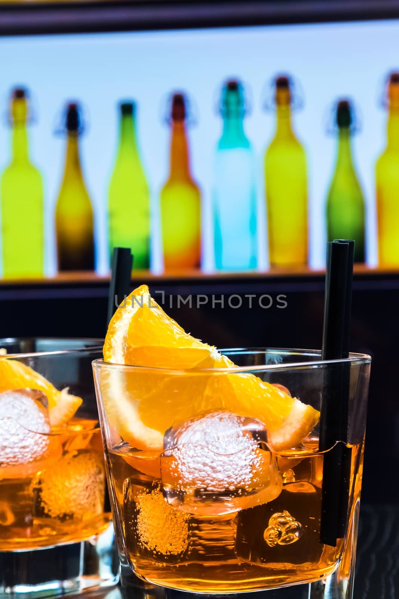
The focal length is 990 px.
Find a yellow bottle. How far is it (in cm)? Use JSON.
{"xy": [286, 188], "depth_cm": 164.7}
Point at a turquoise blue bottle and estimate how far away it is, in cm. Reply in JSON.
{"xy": [234, 187], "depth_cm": 165.1}
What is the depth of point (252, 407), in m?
0.876
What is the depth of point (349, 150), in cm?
169.1
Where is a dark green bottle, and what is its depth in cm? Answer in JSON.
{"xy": [346, 190], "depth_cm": 170.1}
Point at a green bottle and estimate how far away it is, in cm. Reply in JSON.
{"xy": [129, 194], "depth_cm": 171.0}
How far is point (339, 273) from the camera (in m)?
0.886
